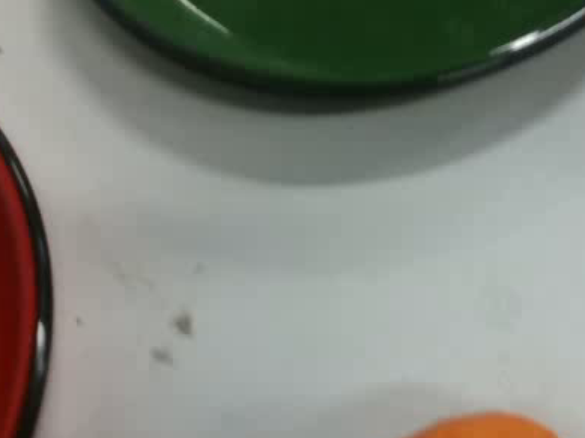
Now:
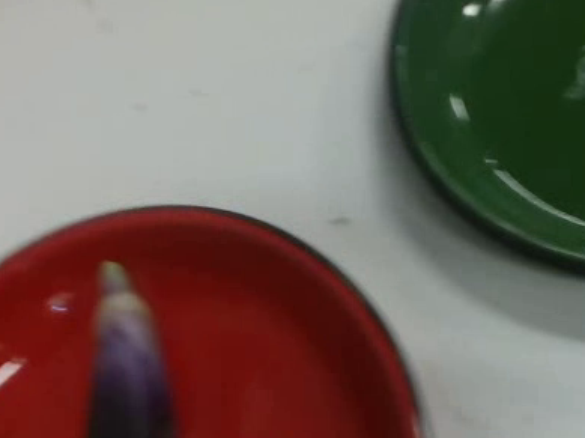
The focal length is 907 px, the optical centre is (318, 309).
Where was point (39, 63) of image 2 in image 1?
out of view
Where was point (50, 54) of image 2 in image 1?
out of view
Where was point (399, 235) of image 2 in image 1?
[62, 67]
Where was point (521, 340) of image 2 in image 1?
[193, 183]
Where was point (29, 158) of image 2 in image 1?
out of view
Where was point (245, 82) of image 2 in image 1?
out of view
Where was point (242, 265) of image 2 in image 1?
out of view
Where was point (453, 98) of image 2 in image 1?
out of view
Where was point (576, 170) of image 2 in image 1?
out of view
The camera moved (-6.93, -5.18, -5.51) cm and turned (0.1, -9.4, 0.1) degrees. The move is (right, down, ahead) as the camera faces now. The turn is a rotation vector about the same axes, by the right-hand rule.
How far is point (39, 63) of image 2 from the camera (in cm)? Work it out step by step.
Same point in image 1: out of view, so can't triangulate
Depth ≈ 47.4 cm
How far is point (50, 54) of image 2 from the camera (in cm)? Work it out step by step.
Same point in image 1: out of view, so can't triangulate
Depth ≈ 47.5 cm
